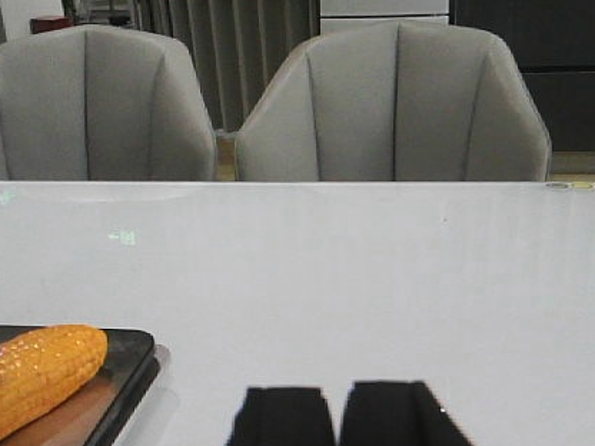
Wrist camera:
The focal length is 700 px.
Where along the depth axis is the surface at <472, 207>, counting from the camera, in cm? Seen from the camera, the surface at <472, 207> lies at a depth of 79.4 centimeters.
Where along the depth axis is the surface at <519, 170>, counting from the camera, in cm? Seen from the camera, the surface at <519, 170> lies at a depth of 104.5 centimeters.
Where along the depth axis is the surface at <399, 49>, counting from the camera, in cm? Seen from the camera, the surface at <399, 49> lies at a depth of 119.6 centimeters.
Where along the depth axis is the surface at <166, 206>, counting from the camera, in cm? Seen from the camera, the surface at <166, 206> lies at a depth of 84.7 centimeters.
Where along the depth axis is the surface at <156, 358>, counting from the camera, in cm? Seen from the camera, the surface at <156, 358> lies at a depth of 46.4 centimeters.
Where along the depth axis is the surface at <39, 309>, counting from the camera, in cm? Seen from the camera, the surface at <39, 309> lies at a depth of 60.4 centimeters.
